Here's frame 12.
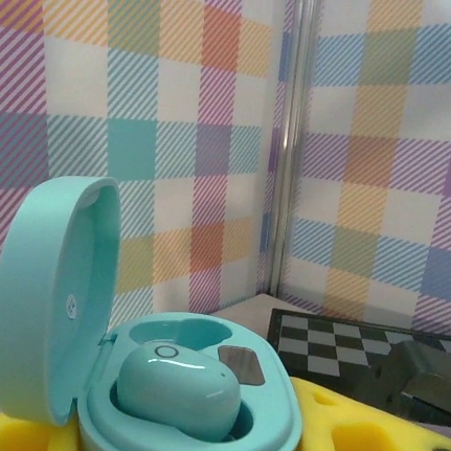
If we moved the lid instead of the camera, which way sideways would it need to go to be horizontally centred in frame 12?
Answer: right
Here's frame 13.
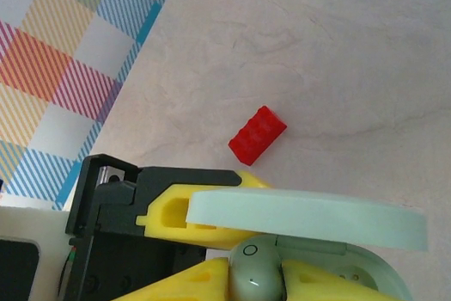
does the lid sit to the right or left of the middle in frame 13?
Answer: right
